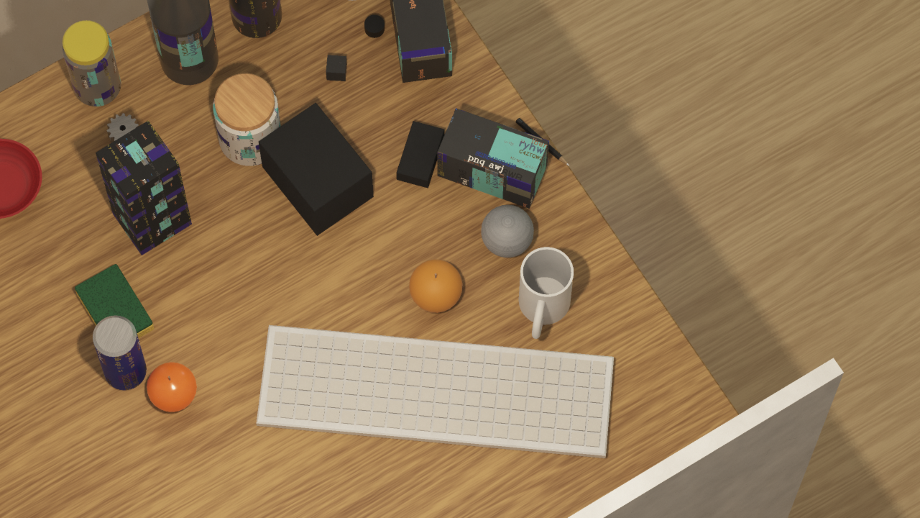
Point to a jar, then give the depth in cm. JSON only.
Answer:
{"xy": [244, 116], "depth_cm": 364.2}

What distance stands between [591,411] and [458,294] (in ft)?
0.73

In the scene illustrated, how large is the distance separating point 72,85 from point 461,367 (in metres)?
0.62

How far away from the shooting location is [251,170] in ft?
12.30

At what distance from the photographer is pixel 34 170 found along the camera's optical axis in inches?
146.82

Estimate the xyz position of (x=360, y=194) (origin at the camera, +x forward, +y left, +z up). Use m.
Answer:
(3.696, 0.126, 0.081)

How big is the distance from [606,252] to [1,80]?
114.3 cm

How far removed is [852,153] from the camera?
4.44m

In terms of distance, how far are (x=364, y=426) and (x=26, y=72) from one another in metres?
1.09

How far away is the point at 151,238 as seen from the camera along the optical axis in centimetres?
367.7

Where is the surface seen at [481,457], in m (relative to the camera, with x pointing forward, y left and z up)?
(3.609, -0.027, -0.246)

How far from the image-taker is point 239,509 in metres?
3.58

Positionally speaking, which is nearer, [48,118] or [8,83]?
[48,118]

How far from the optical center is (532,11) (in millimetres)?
4528

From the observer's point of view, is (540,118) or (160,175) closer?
(160,175)

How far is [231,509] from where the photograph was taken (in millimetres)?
3584

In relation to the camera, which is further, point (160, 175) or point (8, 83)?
point (8, 83)

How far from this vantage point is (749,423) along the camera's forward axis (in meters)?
3.17

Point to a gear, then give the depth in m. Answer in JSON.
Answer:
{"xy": [121, 126], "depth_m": 3.752}
